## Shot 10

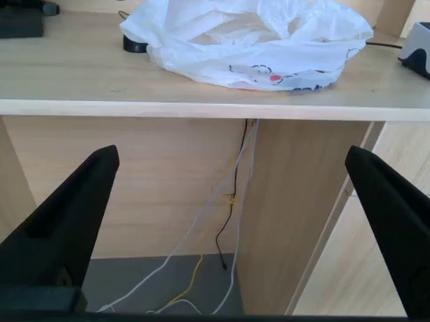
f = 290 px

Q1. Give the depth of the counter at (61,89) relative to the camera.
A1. 0.347 m

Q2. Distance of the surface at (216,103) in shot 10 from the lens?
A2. 0.341 m

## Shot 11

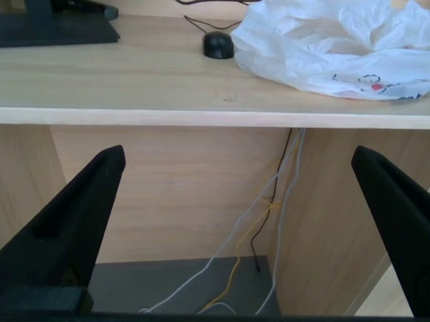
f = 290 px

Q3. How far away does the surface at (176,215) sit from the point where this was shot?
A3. 1.083 m

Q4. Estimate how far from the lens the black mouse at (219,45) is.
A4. 0.481 m

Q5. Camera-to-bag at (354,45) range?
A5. 0.480 m

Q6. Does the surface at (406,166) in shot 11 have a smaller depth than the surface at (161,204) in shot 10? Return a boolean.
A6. true

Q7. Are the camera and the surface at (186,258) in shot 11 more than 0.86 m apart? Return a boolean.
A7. true

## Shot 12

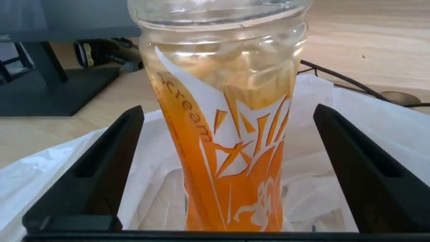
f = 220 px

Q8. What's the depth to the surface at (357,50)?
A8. 0.332 m

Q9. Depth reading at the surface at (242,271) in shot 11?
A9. 1.192 m

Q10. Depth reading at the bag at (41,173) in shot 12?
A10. 0.125 m

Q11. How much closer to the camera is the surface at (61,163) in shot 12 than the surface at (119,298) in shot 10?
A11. 0.966 m

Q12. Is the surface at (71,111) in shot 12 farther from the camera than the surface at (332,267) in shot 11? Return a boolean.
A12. false

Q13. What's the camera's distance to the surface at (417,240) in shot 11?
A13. 0.088 m

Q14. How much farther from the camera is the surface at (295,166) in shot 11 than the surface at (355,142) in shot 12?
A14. 0.840 m

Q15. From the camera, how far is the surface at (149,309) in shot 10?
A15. 1.078 m

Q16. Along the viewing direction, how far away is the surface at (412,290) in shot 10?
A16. 0.087 m

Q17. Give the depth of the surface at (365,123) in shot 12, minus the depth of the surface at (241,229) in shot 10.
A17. -0.986 m

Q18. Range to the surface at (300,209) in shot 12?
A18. 0.169 m

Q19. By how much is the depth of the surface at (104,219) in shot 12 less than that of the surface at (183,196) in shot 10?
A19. 0.995 m

